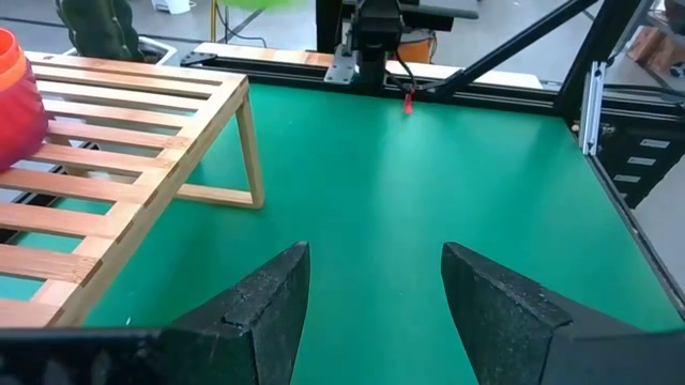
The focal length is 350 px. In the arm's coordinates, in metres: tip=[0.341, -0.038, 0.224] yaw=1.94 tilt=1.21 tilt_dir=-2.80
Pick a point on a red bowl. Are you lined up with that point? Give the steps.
Red bowl: pixel (16, 96)
Where the gripper would land if lowered straight down: below the image
Gap right in the image ≈ -0.208 m
Gap up in the image ≈ 0.124 m
Image right, in the arm's axes = (cos(yaw), sin(yaw)) = (cos(1.94), sin(1.94)) = (-0.361, 0.933)
Image up, in the arm's axes = (-sin(yaw), cos(yaw)) = (-0.933, -0.361)
Move = gap right × image right + gap up × image up = -0.208 × (-0.361, 0.933) + 0.124 × (-0.933, -0.361) = (-0.041, -0.239) m
New position = tip + move = (0.341, -0.038) + (-0.041, -0.239) = (0.300, -0.277) m
Length of the move = √((-0.041)² + (-0.239)²) = 0.242 m
Lined up (within 0.02 m)? 0.242 ≥ 0.02, so no
